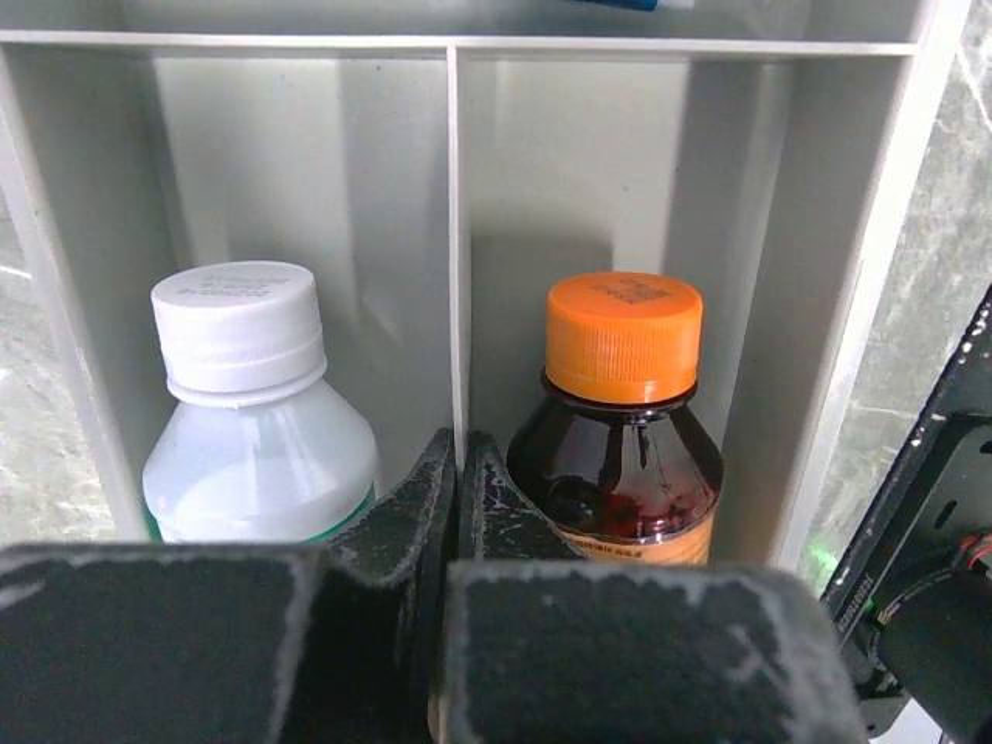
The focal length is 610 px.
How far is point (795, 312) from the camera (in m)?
0.12
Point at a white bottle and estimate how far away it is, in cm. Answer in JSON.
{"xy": [264, 458], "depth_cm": 10.5}
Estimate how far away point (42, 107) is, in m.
0.10
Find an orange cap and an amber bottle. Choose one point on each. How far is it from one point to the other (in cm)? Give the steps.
Orange cap: at (625, 329), depth ≈ 10.2 cm
Amber bottle: at (614, 458), depth ≈ 11.1 cm
Gap in the image plane ≈ 2.3 cm
Depth gap = 11.1 - 10.2 = 0.9 cm
Distance = sqrt(gap in the image plane^2 + depth gap^2) = sqrt(2.3^2 + 0.9^2) = 2.5 cm
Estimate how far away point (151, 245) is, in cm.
12.6
